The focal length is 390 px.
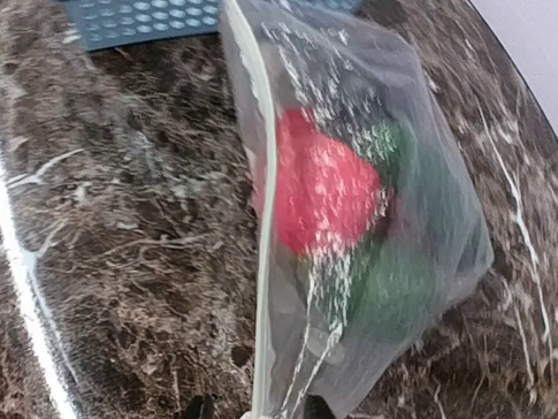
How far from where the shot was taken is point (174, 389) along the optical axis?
25.8 centimetres

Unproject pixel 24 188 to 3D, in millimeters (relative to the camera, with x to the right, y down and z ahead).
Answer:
(-204, -18, 272)

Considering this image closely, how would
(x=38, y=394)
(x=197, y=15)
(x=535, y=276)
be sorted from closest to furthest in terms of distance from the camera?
(x=38, y=394), (x=197, y=15), (x=535, y=276)

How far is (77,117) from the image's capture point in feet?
0.977

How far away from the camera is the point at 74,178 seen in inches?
11.17

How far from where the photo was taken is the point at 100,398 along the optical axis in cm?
24.3

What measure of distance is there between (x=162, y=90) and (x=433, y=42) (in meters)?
0.312

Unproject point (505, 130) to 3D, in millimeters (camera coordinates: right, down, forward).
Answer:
(264, -91, 401)

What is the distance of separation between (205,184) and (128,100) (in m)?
0.103

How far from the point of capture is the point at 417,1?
0.432 meters

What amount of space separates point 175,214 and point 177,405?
0.472ft

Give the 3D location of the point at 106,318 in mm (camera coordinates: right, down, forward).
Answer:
(-125, 80, 261)

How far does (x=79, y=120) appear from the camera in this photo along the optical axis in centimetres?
29.8

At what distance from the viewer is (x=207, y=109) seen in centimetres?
32.5

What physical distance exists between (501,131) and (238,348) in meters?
0.363

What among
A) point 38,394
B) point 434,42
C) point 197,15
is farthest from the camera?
point 434,42

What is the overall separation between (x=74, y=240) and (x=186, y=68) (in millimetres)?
178

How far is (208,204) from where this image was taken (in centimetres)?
30.2

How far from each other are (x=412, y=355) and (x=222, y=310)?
0.163 m

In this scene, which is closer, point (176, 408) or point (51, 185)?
point (176, 408)

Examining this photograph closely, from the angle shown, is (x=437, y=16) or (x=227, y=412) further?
(x=437, y=16)

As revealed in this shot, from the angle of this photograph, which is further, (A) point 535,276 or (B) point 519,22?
(B) point 519,22

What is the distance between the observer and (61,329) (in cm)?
25.0
